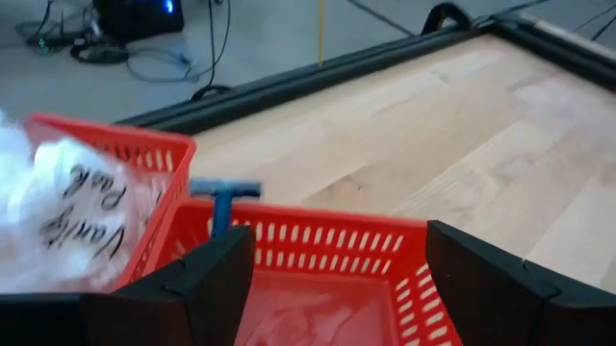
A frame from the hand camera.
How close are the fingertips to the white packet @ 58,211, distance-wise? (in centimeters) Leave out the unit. 12.8
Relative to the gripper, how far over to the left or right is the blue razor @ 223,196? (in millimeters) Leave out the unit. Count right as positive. -57
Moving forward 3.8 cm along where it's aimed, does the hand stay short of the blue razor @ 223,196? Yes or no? Yes
